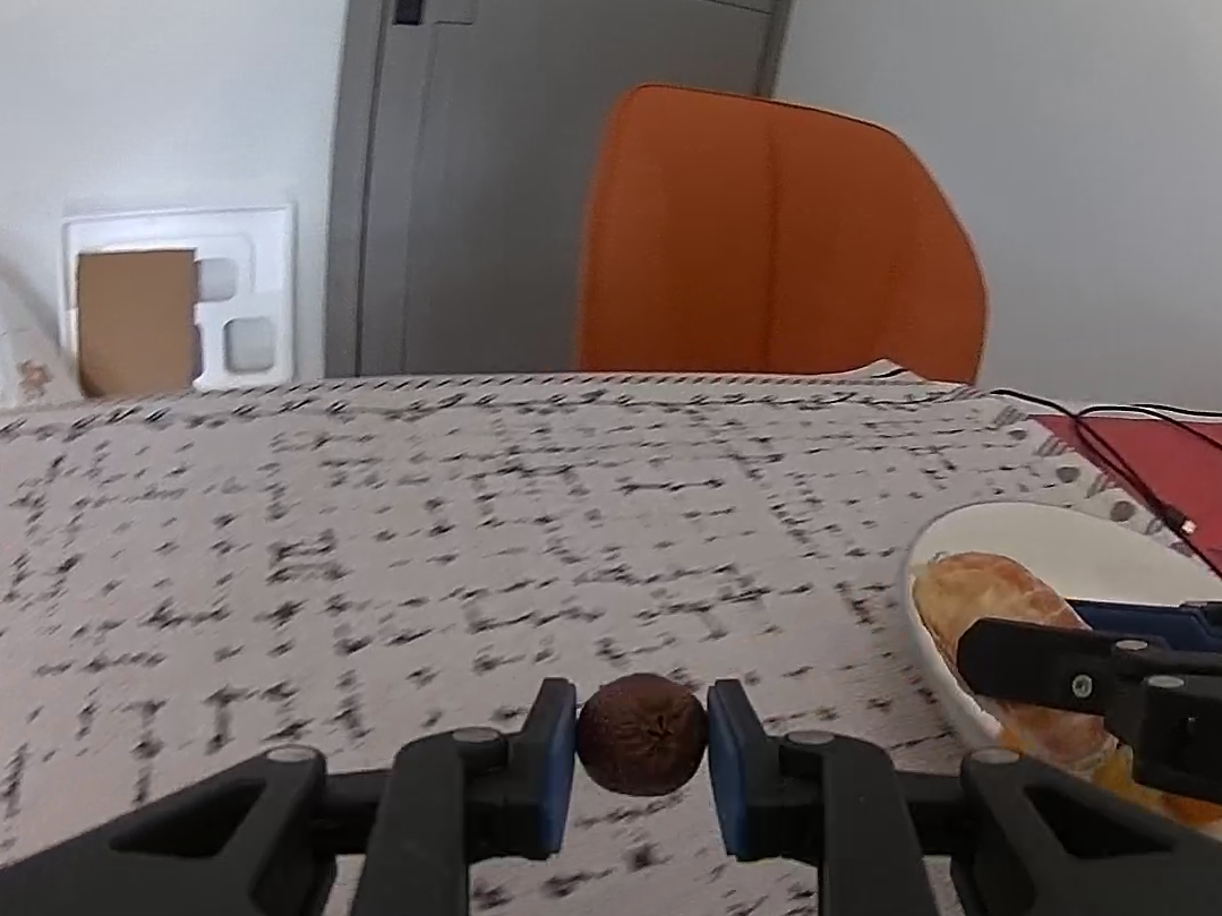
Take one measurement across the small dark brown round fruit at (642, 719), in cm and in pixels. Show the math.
True size ≈ 2.0 cm
Edge pixels: (642, 674), (642, 795)
Size in pixels = 795 - 674 = 121 px
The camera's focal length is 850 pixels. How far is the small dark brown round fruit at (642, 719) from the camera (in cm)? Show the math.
Distance = focal length * true size / size in pixels = 850 * 2.0 / 121 = 14.0 cm
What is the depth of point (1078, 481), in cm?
47.6
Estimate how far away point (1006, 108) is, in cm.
110.4
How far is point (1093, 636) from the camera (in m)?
0.161
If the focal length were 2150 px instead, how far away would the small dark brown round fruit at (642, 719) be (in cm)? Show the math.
Distance = focal length * true size / size in pixels = 2150 * 2.0 / 121 = 35.5 cm
